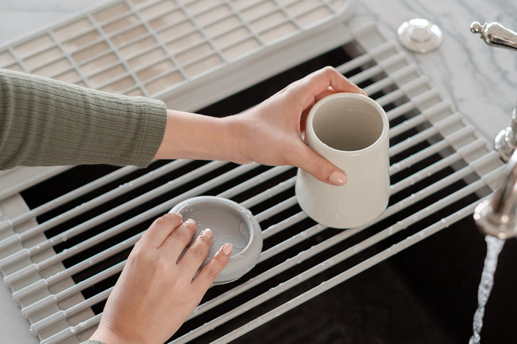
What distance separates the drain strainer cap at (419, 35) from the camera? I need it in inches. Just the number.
37.8
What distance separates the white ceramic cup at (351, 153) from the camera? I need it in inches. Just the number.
29.4
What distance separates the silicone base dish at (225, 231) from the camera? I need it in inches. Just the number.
32.3
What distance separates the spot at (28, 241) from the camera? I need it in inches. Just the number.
33.6
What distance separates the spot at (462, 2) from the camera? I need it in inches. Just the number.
39.3
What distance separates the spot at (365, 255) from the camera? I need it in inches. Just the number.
32.7
